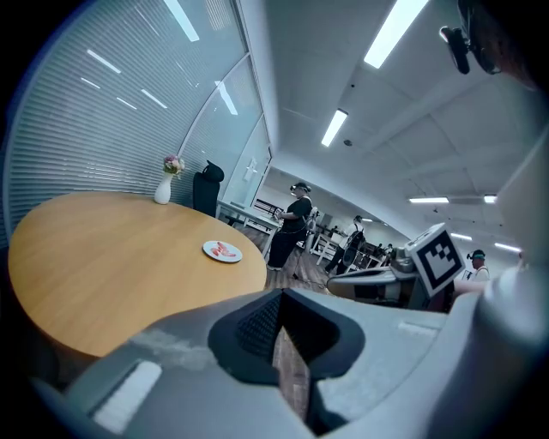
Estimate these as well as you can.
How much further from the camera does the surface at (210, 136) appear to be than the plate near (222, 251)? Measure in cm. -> 64 centimeters
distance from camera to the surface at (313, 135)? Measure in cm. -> 324 centimeters
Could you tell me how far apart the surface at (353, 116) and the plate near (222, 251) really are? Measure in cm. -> 346 centimeters
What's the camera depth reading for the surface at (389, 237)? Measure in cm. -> 420 centimeters
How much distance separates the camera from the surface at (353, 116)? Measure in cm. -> 210 centimeters
